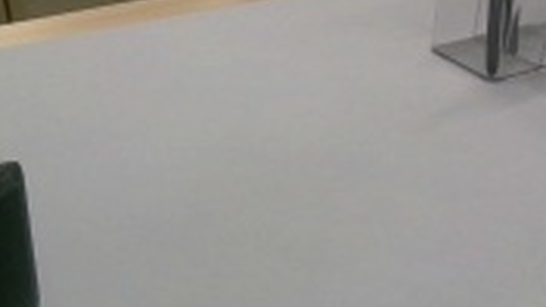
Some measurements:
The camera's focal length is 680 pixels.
- What is the true 3D distance from the point at x=215, y=215 to the point at x=181, y=116? Reply in plain English.
- They're about 8.8 cm apart.
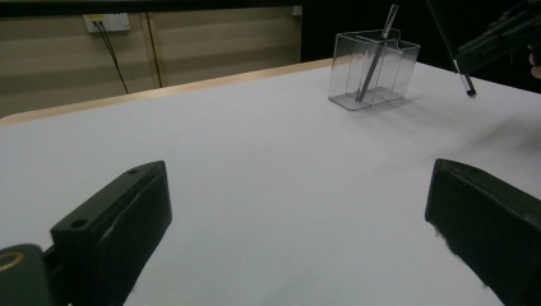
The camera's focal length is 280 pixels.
- What is the true 3D distance from the point at x=342, y=181 to the point at x=340, y=23? Reply in plain English.
- They're about 121.1 cm apart.
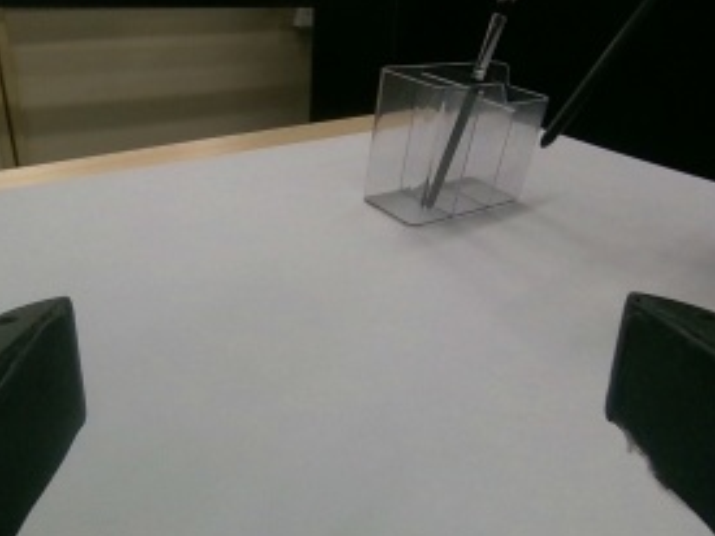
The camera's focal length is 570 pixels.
- What is the true 3D distance from the point at x=461, y=68 to the point at x=588, y=235? Reply in plain English.
- They're about 15.9 cm apart.
